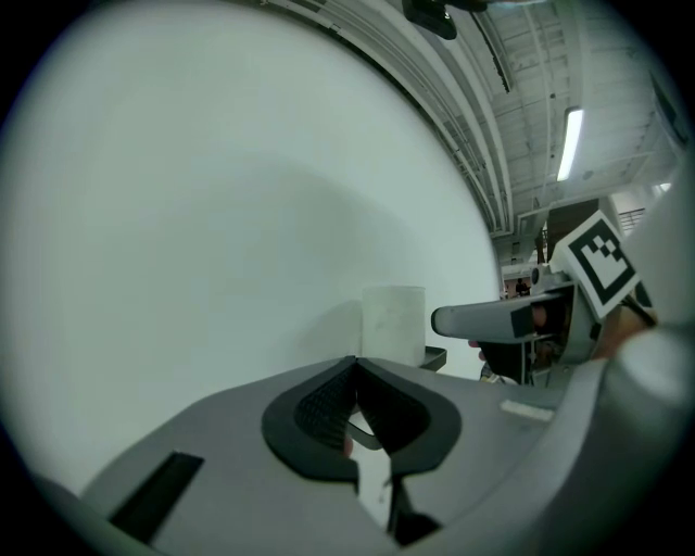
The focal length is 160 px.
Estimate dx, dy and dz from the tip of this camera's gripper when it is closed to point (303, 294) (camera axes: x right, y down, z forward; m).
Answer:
(-0.067, -0.031, 0.098)

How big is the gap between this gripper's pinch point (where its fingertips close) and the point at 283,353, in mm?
117

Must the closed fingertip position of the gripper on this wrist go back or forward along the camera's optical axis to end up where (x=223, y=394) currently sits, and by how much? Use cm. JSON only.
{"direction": "back", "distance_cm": 5.6}

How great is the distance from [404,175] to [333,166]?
12.12 inches

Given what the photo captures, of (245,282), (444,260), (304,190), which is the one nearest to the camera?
(245,282)

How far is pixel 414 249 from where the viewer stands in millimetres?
419

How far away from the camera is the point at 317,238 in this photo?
0.764ft

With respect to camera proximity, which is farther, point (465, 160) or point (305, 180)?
point (465, 160)

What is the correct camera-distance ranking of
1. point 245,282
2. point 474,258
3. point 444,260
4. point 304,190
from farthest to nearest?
point 474,258 > point 444,260 > point 304,190 > point 245,282

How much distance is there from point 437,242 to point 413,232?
0.603 feet

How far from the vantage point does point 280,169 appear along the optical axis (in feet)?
0.673

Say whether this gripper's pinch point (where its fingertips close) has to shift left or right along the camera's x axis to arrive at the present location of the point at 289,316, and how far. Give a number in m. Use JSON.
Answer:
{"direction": "left", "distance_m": 0.081}

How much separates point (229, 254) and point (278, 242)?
0.198 ft

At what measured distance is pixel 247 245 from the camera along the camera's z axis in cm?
17.0

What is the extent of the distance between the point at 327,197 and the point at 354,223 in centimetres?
6.6

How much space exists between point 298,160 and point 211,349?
0.286 meters

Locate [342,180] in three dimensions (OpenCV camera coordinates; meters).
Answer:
(-0.012, -0.182, 0.282)

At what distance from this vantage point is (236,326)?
0.498 feet

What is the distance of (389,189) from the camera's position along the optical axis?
0.385 meters

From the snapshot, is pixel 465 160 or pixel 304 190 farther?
pixel 465 160

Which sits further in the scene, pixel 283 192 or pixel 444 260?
pixel 444 260

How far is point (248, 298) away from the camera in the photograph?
0.165 metres

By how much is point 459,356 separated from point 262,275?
80.7 centimetres

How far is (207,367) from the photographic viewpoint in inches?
4.91

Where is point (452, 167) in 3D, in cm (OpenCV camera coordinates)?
(94.1, -99.9, 118.3)

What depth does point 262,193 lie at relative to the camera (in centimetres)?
18.6

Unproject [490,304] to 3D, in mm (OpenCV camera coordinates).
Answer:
(104, 20, 98)
